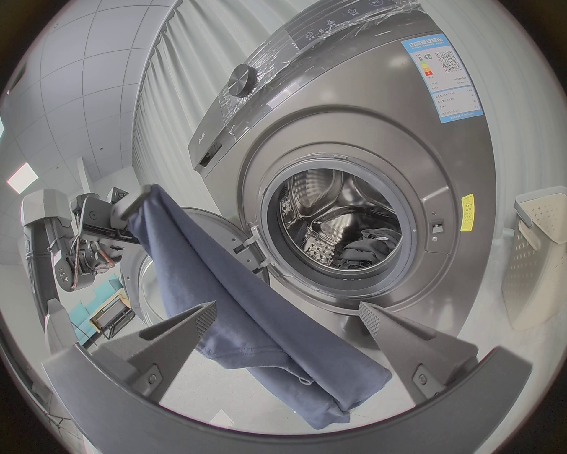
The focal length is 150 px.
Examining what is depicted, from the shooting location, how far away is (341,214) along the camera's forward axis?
1.866 feet

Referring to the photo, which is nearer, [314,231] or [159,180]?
[314,231]

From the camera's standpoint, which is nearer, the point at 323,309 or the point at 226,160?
the point at 226,160

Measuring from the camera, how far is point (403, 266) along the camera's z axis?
222 mm

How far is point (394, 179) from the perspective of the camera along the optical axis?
17.9cm

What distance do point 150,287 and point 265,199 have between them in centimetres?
40.1

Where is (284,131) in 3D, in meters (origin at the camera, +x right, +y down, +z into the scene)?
(0.000, -0.157, 0.228)

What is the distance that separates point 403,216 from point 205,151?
1.407 feet

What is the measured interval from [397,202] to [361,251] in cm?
27.6

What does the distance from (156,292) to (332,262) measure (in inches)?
22.89

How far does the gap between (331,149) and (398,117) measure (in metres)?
0.102

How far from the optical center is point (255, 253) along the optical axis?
40.3cm

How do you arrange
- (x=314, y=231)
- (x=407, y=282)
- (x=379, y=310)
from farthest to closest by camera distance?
(x=314, y=231), (x=407, y=282), (x=379, y=310)

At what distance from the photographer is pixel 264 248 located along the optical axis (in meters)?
0.426

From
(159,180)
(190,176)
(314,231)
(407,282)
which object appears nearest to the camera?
(407,282)

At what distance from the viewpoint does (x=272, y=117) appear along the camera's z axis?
0.215 metres

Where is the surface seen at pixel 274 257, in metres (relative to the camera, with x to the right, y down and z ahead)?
(-0.027, 0.085, 0.419)

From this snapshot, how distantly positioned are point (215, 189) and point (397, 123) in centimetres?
42.8

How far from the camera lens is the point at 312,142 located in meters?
0.218

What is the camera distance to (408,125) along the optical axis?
0.131 metres

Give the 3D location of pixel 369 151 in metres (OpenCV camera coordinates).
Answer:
(0.118, -0.103, 0.182)

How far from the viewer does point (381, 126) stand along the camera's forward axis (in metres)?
0.152

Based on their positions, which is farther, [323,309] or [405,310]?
[323,309]
